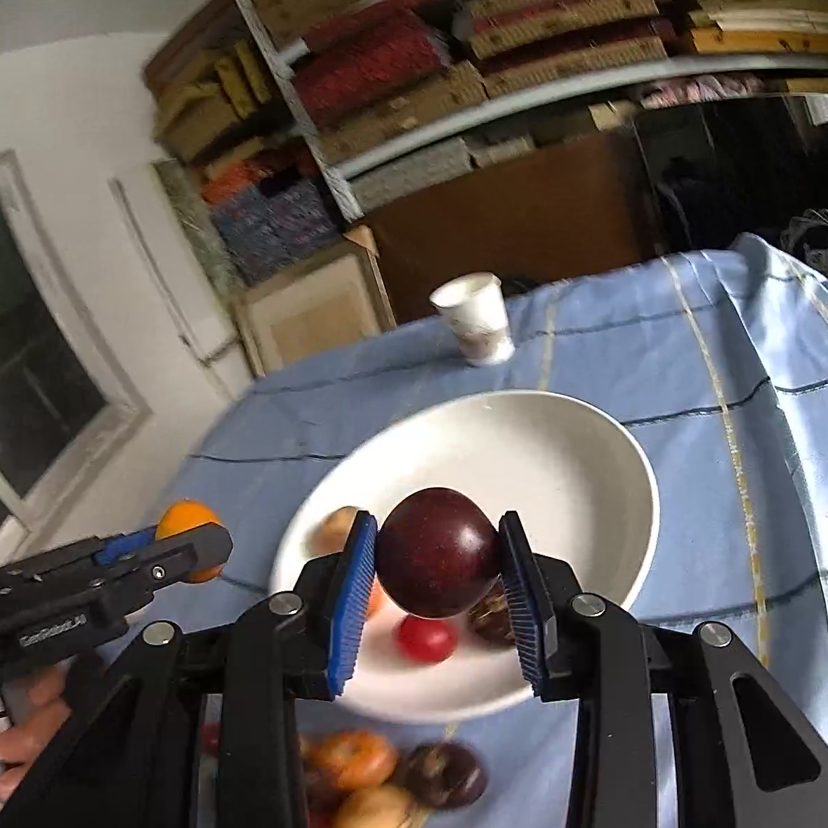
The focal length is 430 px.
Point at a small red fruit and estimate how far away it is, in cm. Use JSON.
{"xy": [426, 640], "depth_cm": 20.1}
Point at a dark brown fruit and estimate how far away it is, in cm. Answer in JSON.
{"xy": [437, 545], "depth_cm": 10.8}
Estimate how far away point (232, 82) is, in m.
1.093
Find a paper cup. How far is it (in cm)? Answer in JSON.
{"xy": [472, 307], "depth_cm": 43.1}
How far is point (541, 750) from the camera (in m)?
0.158
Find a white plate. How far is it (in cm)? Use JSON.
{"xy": [547, 456], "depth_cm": 30.9}
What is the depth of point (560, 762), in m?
0.149
